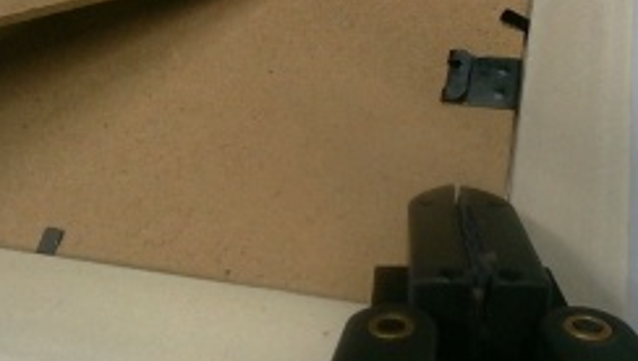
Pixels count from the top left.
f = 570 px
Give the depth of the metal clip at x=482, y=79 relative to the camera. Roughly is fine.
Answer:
Roughly 14 cm.
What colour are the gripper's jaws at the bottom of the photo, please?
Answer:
Black
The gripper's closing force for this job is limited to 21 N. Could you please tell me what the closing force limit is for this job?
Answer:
21 N
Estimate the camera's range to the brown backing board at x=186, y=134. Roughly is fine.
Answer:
Approximately 16 cm.
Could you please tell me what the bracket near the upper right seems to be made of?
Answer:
It seems to be made of metal.
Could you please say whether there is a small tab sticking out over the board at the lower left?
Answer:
Yes, a small tab sticks out there.
